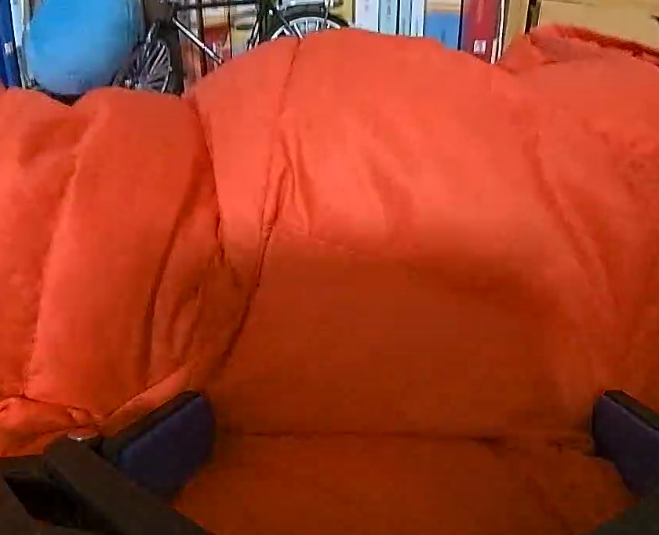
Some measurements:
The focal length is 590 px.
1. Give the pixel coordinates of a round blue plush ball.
column 81, row 24
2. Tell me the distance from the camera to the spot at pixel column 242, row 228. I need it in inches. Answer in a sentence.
I'd say 5.2 inches.
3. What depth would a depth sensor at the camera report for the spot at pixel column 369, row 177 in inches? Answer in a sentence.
Its depth is about 5.1 inches.
